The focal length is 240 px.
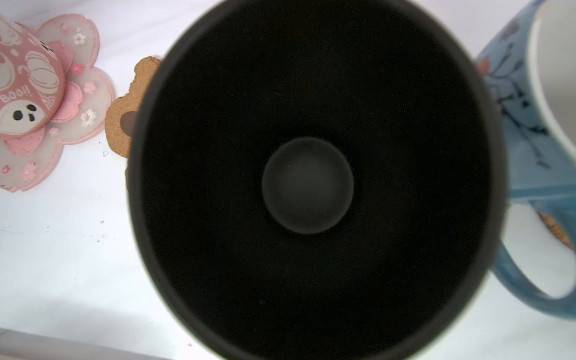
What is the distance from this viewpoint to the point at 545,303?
9.3cm

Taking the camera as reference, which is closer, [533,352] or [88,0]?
[533,352]

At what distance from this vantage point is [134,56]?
206 millimetres

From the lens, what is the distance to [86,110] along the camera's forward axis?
0.655ft

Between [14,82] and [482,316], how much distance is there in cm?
36.2

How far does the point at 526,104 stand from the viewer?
0.075 m

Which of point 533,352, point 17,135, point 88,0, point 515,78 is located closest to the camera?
point 515,78

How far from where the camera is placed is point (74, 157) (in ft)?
0.646

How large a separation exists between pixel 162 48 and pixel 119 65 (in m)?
0.041

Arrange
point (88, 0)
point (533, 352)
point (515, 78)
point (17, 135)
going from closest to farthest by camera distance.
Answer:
point (515, 78), point (533, 352), point (17, 135), point (88, 0)

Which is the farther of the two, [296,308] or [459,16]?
[459,16]

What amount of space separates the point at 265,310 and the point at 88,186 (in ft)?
0.654

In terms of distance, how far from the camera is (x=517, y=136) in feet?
0.264

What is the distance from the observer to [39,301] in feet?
0.604

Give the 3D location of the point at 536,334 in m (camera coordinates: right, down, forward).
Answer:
(0.168, 0.097, 0.163)

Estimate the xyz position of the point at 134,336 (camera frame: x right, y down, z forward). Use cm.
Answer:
(-11.3, 10.8, 17.7)

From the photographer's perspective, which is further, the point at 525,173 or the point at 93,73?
the point at 93,73

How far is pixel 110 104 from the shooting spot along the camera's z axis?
0.644 feet

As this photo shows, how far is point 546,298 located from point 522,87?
3.07 inches

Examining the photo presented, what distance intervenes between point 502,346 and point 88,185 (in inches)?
12.89

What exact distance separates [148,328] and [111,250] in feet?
0.205

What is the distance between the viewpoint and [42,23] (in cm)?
21.6

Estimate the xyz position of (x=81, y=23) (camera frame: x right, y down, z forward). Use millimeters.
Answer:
(-191, -136, 212)
